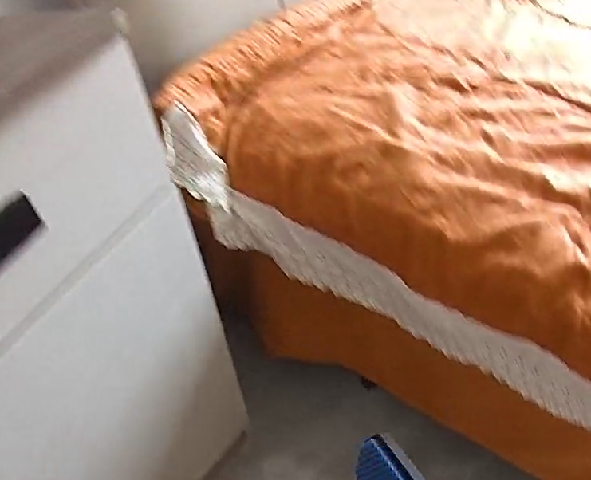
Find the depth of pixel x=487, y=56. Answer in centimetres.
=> The depth is 77.8 cm.
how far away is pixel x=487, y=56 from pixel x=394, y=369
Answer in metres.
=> Straight line: 0.554 m.
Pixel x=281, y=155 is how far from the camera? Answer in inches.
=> The depth is 24.4 in.
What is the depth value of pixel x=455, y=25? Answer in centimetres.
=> It's 87.1 cm away.
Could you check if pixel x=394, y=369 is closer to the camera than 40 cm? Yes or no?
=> no
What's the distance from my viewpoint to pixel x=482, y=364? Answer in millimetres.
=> Around 575 mm.
